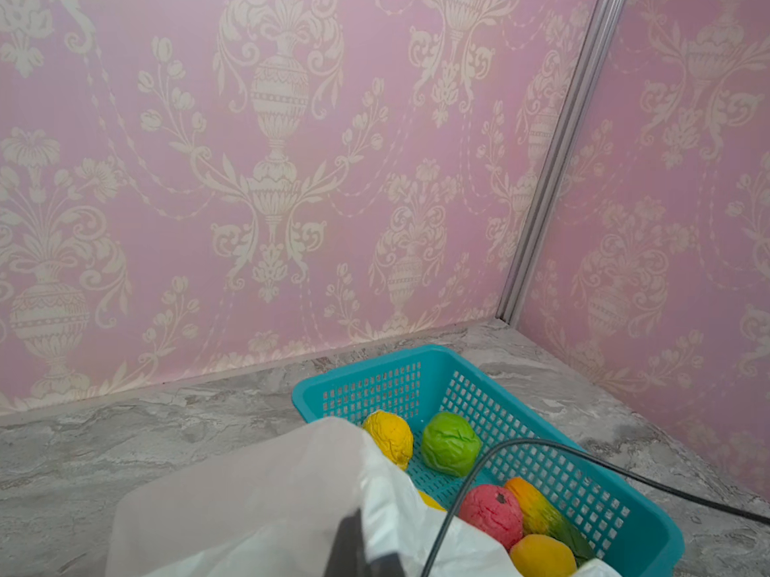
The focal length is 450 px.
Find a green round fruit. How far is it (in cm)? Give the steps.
Pixel: (447, 441)
Edges: (424, 431), (477, 458)
Size in the image = √((477 − 424)² + (458 − 431)²) = 59 px
Physical size ≈ 7.2 cm
Depth = focal length × physical size ÷ size in the image = 450 × 7.2 ÷ 59 = 54.9 cm
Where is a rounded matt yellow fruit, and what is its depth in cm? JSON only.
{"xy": [544, 562], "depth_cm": 42.4}
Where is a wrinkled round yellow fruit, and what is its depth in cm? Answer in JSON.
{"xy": [386, 427], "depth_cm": 54.3}
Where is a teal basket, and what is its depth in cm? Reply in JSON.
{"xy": [421, 380], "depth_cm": 64.9}
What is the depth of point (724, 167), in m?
0.706
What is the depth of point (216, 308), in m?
0.667
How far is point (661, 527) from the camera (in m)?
0.433
